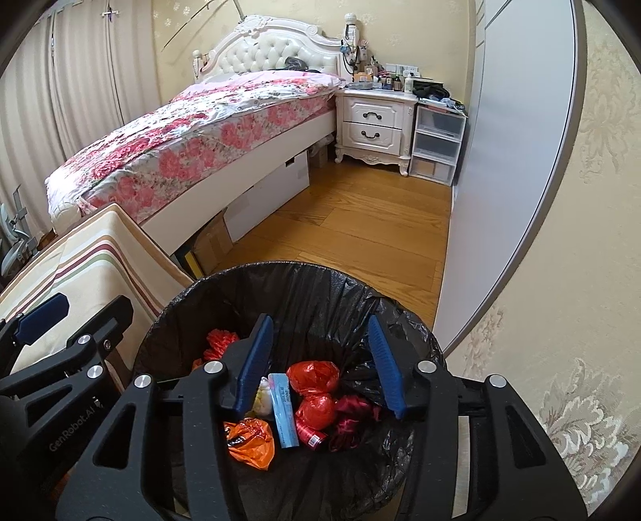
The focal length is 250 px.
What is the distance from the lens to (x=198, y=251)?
0.93 meters

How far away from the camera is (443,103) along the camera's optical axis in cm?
115.6

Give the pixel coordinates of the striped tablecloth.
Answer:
[92,257]

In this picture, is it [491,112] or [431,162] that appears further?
[431,162]

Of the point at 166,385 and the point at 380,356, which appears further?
the point at 380,356

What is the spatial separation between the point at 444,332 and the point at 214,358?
0.57m

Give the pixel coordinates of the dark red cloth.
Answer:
[353, 417]

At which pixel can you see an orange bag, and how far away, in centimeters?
[250,439], 17.9 centimeters

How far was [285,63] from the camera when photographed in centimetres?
159.5

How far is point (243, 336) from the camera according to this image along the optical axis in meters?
0.29

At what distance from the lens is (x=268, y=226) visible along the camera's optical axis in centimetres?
125.0

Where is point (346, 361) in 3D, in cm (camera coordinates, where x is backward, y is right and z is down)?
(-22.3, 2.4, 9.9)

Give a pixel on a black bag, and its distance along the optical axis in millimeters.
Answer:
(305, 281), 270 millimeters

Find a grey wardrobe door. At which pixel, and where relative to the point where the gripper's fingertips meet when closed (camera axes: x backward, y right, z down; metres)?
[517,160], offset (-0.192, 0.359, -0.216)

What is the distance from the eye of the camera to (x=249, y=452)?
17.0cm

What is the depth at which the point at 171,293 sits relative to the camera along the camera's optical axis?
367 millimetres

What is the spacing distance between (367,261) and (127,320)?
1.00 meters

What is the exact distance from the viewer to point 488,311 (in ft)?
1.08

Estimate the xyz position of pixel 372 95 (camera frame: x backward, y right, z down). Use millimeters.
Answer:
(-1298, 322, -1029)

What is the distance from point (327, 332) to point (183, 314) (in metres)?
0.16

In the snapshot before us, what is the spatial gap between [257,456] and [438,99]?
174.7cm

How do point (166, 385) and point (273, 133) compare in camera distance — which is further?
point (273, 133)
